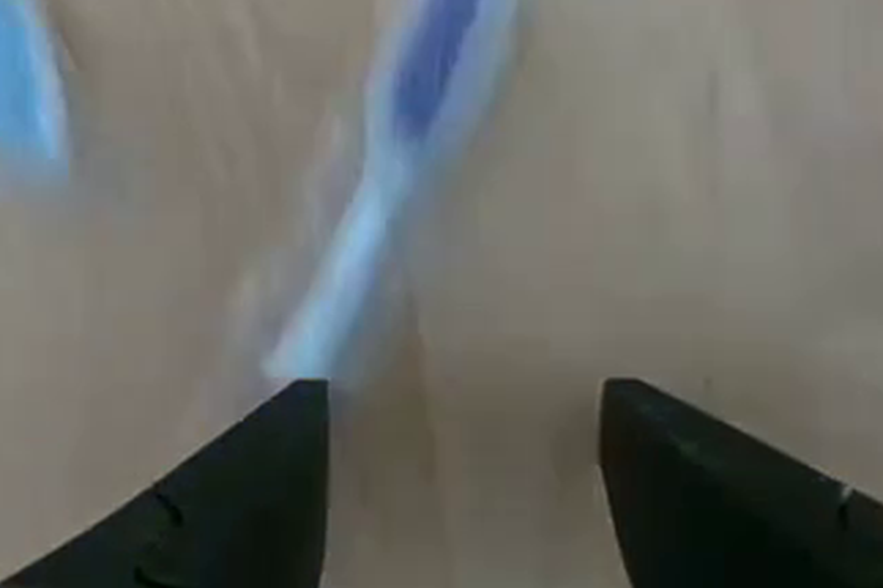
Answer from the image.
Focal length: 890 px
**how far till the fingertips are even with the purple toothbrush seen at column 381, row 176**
2.0 centimetres

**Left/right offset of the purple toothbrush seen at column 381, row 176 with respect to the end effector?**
1.0 centimetres left

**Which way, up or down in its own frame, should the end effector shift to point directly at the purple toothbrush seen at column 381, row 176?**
up

